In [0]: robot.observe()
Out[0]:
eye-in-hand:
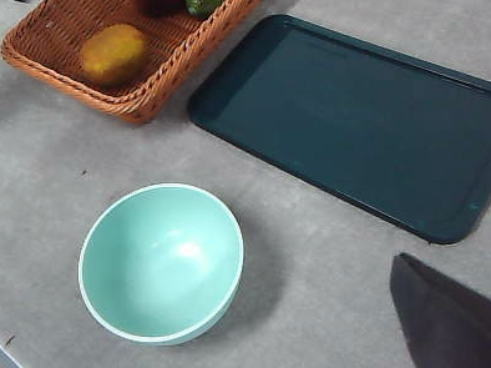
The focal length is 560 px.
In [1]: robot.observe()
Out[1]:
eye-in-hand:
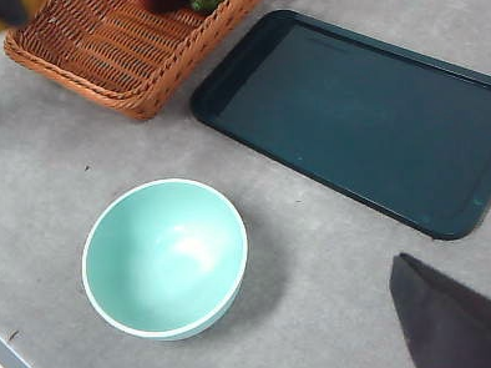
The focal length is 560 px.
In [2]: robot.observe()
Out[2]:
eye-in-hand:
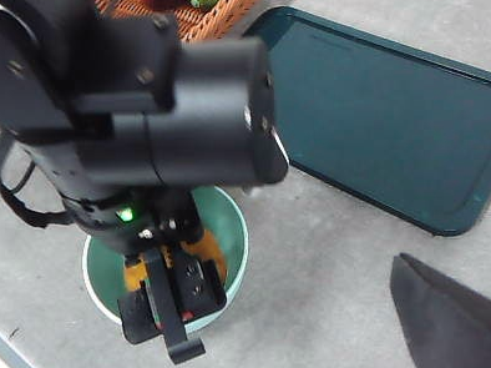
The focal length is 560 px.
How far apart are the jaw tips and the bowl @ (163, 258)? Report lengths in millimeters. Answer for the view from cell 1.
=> 328 millimetres from the fingertips.
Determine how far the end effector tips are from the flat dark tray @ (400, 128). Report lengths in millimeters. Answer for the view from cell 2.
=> Around 397 millimetres, I'd say.
